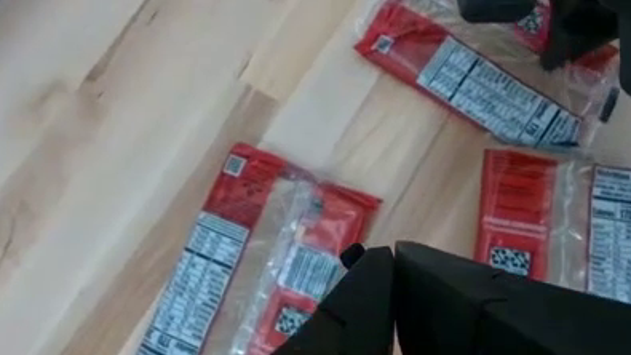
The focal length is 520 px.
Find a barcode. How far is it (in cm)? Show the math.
Position in the image: (309, 274)
Edge pixels: (299, 292), (319, 252)
Span in the image = sqrt((319 - 299)**2 + (292 - 252)**2) = 45 px
True span ~ 2.8 cm
Distance = focal length * true span / span in the image = 520 * 2.8 / 45 = 32.4 cm
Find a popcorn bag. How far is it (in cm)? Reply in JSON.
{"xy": [564, 205], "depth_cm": 33.5}
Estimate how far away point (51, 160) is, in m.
0.351
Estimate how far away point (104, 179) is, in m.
0.347
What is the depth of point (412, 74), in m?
0.357
